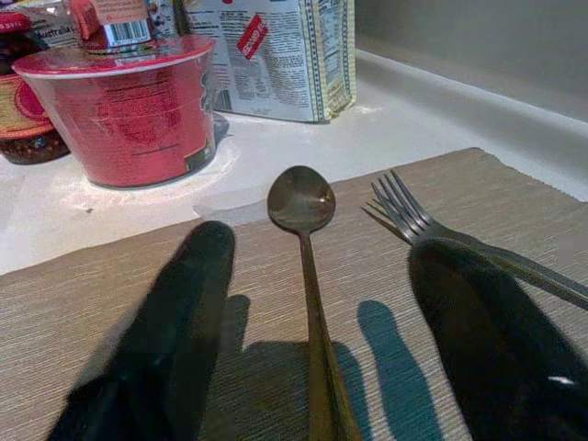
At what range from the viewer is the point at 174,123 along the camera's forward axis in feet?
0.824

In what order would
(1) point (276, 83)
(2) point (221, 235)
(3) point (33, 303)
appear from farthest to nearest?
(1) point (276, 83)
(3) point (33, 303)
(2) point (221, 235)

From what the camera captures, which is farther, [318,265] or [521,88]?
[521,88]

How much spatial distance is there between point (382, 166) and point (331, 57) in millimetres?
133

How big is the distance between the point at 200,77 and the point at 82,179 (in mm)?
126

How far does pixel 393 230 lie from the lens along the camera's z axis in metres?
0.208

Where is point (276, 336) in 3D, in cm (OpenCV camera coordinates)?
(-0.9, 4.8, 15.7)

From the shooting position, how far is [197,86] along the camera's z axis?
254 mm

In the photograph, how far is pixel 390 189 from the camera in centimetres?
22.0

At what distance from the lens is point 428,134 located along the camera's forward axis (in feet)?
1.014

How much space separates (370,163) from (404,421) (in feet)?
0.616

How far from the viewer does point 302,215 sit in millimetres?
217

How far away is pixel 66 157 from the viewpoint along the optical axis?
0.322 metres

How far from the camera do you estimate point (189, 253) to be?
3.22 inches

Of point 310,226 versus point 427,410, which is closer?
point 427,410

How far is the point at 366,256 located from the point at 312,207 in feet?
0.155

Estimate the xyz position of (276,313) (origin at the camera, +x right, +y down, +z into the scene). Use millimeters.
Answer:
(-9, 41, 166)

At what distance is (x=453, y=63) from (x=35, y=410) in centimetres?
36.4

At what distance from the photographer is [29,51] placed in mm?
279

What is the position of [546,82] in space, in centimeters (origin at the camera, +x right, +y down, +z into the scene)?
(17.1, -9.6, 25.3)

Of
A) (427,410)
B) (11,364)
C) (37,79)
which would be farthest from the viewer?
(37,79)

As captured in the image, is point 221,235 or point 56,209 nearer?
point 221,235

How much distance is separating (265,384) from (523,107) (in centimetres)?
25.9
